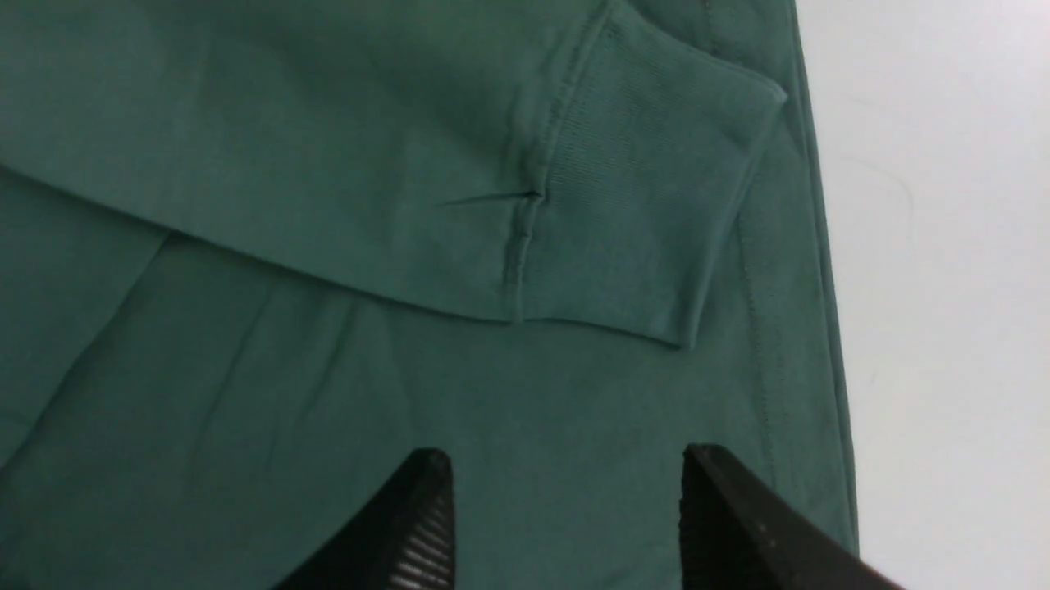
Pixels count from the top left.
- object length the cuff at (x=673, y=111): 9 centimeters
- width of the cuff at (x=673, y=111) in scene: 6 centimeters
